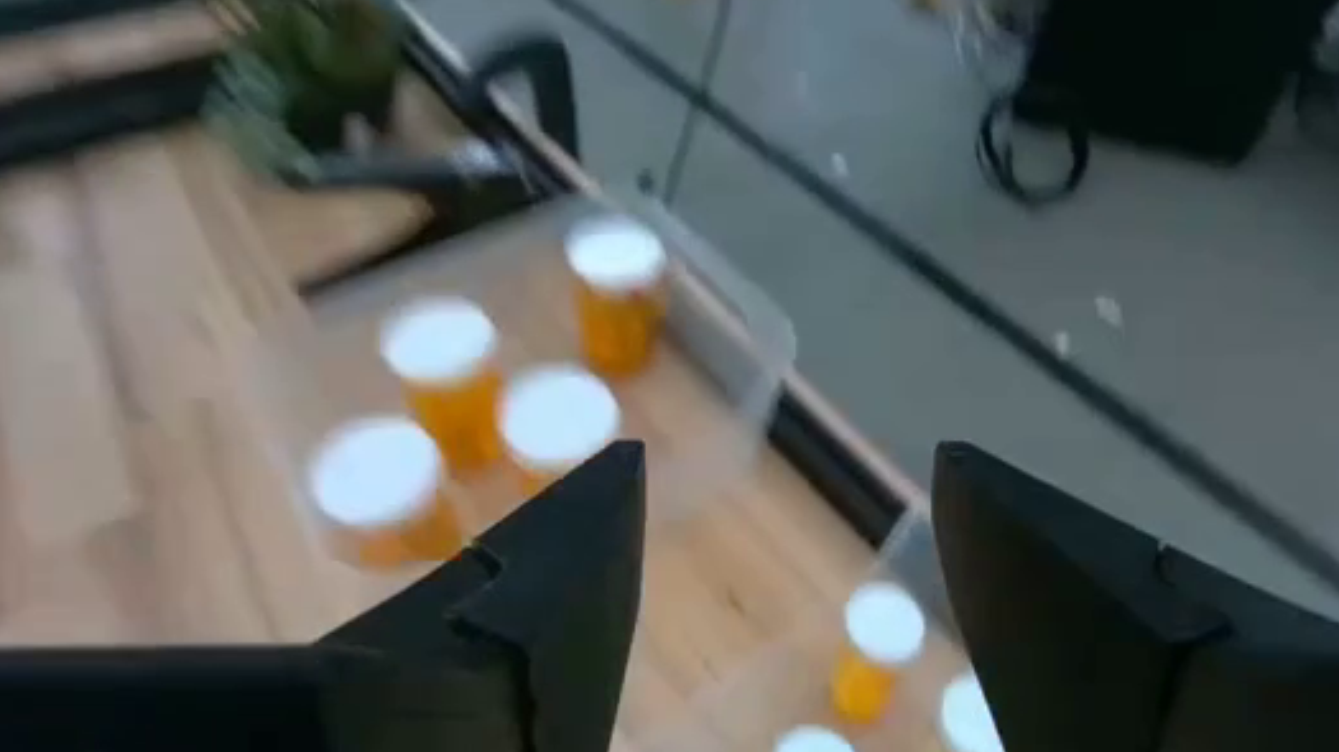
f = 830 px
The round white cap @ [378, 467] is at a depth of 30.2 centimetres.
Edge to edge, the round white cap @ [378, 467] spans 4.7 centimetres.
